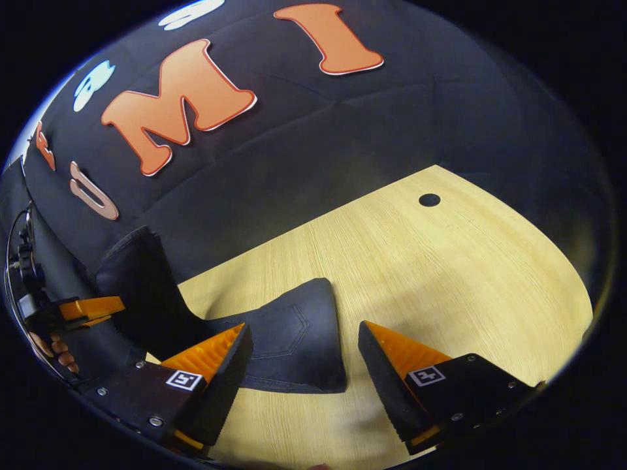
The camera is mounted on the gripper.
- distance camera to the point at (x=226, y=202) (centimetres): 51.5
